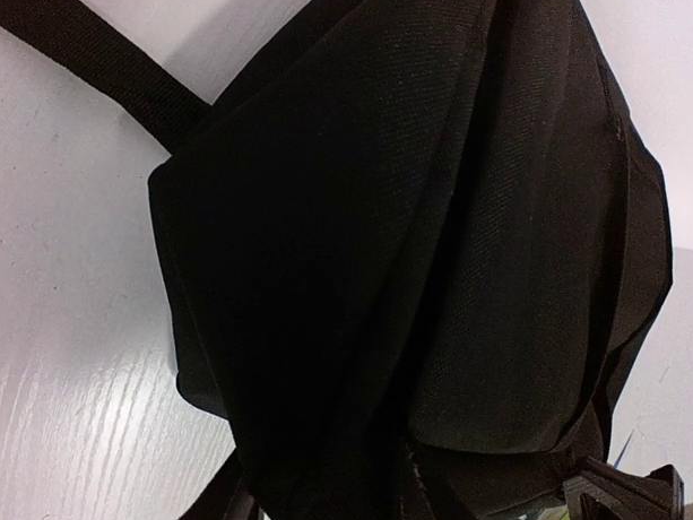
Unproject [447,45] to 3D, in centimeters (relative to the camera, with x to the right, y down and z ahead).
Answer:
(3.3, -7.0, 11.0)

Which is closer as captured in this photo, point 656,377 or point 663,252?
point 663,252

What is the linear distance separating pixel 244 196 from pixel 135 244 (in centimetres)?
4.9

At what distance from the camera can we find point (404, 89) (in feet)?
0.34

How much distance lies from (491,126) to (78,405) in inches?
7.68

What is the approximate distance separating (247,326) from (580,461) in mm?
211

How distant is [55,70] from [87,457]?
142 mm

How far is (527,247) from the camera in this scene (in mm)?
173

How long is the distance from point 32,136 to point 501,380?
208 mm

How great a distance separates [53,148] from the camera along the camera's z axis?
9.6cm

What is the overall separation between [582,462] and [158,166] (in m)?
0.26

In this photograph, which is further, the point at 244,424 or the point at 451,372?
the point at 451,372

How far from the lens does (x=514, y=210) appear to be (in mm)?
157

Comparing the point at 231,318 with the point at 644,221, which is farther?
the point at 644,221

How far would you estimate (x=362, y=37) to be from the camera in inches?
4.09

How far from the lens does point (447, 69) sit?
10.9 centimetres

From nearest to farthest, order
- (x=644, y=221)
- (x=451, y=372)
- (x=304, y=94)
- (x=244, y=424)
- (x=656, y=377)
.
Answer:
(x=244, y=424) < (x=304, y=94) < (x=451, y=372) < (x=644, y=221) < (x=656, y=377)

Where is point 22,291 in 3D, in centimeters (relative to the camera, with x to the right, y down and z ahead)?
(-10.7, 1.1, 9.5)

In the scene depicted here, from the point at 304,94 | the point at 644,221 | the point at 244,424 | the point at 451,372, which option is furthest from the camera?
the point at 644,221

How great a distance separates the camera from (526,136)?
6.19 inches

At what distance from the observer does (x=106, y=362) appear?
11.6 cm

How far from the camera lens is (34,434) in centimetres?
9.9

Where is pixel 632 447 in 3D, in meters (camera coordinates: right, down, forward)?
(0.632, 0.412, 0.618)
